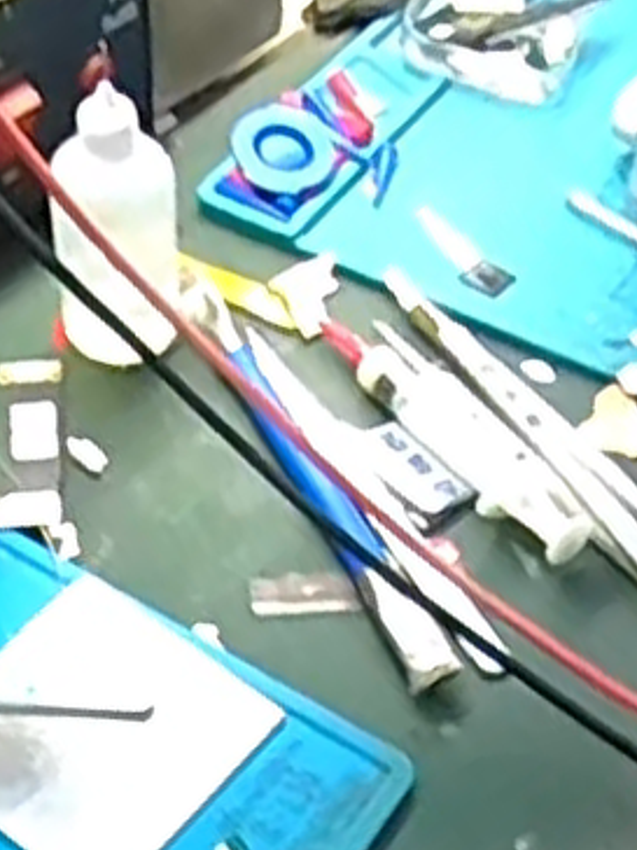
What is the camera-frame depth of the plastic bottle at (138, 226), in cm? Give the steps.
Edges: (105, 81), (123, 368)
Real size across the line of sight ~ 8.2 cm
Size in pixels = sqrt((123 - 105)**2 + (368 - 81)**2) = 288 px
Focal length ~ 1460 px
Depth = focal length * real size / size in pixels = 1460 * 8.2 / 288 = 41.6 cm
